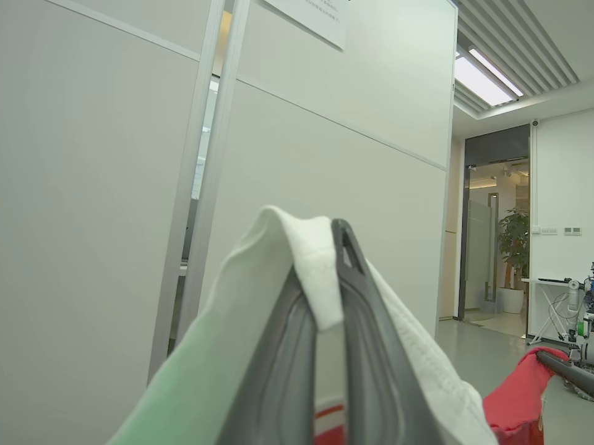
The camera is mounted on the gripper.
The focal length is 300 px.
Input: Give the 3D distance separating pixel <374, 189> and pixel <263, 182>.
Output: 0.398 meters
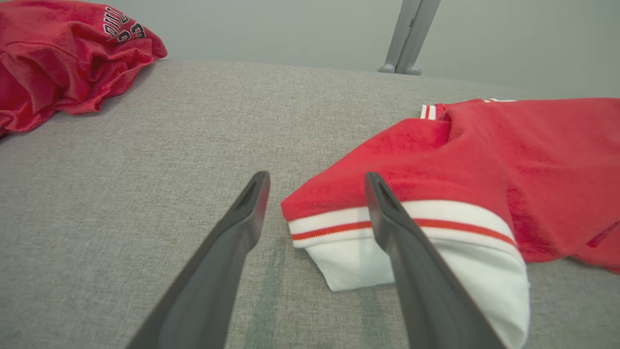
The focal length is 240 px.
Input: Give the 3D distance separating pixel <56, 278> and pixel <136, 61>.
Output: 0.248 meters
